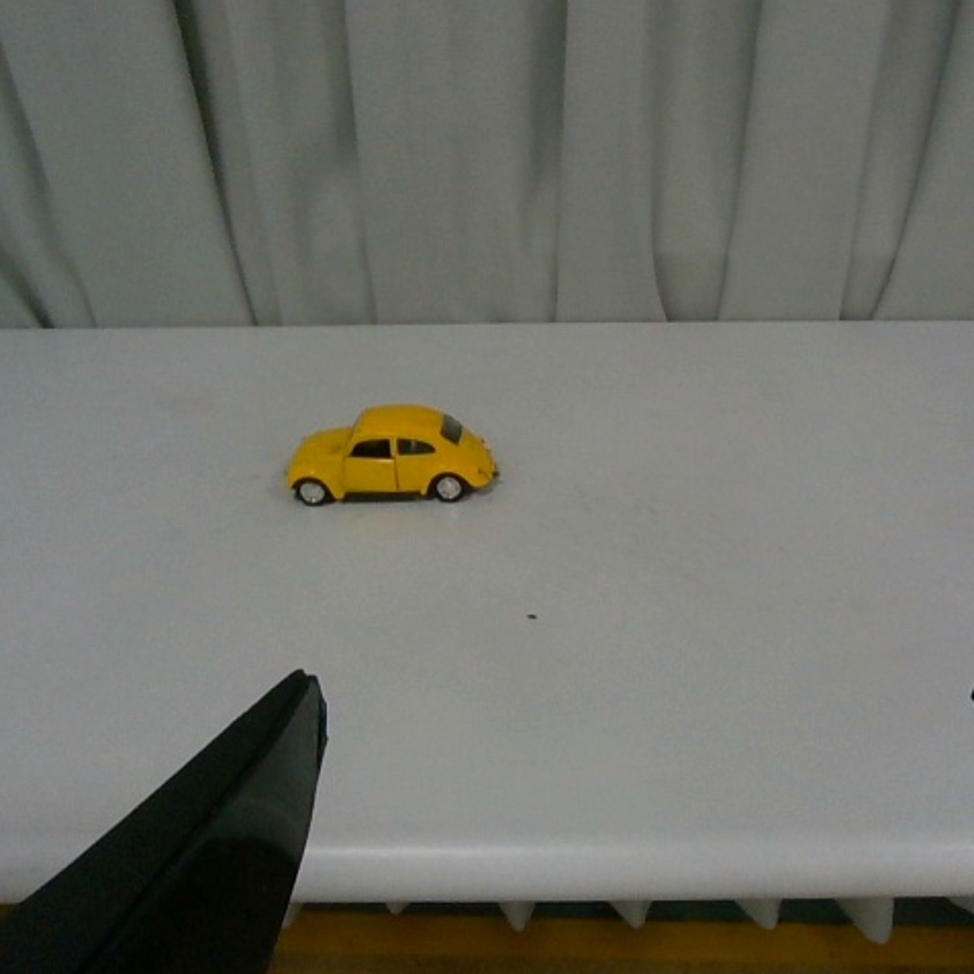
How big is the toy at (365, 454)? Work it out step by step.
True size ≈ 11.4 cm
Edge pixels: (294, 457), (488, 451)
Apparent size = √((488 - 294)² + (457 - 451)²) = 194 px
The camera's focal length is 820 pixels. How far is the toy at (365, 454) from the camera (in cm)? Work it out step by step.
Depth = focal length · true size / apparent size = 820 · 11.4 / 194 = 48.2 cm
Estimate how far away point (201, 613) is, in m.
0.416
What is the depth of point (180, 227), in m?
0.650
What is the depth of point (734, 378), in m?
0.633
